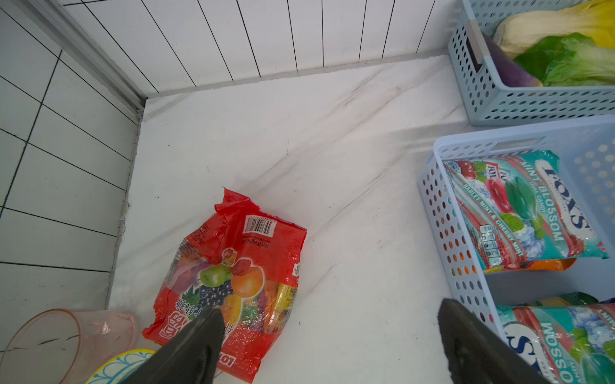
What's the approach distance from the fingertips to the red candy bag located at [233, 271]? The red candy bag located at [233, 271]: 11.7cm.
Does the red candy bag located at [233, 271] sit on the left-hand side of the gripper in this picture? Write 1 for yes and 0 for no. 1
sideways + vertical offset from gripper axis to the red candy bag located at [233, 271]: Shift 9.5cm to the left and 9.5cm down.
